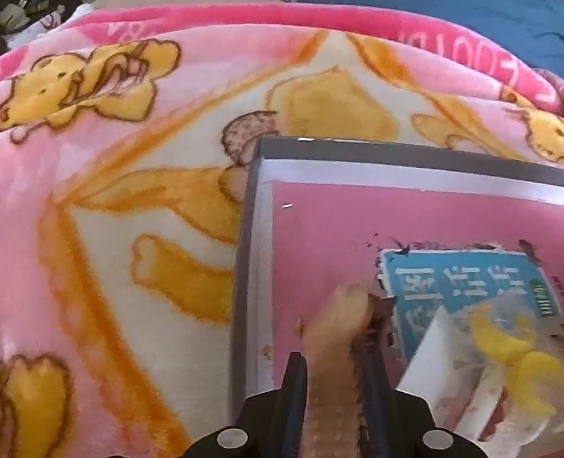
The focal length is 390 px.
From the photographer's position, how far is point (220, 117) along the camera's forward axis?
0.338 m

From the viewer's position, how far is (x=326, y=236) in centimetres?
24.7

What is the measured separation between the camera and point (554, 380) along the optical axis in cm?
13.5

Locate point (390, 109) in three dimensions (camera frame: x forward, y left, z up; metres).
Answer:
(0.368, -0.105, 0.122)

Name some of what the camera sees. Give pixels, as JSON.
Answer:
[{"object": "peach clip", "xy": [332, 376]}]

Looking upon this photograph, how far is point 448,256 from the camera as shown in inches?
9.34

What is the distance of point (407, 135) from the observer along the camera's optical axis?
13.25 inches

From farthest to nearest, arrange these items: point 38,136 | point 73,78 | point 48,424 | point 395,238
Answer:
1. point 73,78
2. point 38,136
3. point 395,238
4. point 48,424

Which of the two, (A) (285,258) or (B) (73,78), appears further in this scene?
(B) (73,78)

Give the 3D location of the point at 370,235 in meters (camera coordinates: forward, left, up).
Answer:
(0.249, -0.057, -0.003)

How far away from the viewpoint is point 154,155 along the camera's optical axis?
29.7 centimetres

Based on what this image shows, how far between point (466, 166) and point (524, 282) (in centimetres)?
9.9

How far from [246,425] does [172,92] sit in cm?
35.8

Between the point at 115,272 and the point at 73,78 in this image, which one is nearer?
the point at 115,272

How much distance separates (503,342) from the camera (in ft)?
0.499

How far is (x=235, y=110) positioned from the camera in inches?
13.72

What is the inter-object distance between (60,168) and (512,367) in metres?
0.337

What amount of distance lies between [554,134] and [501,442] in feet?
1.212
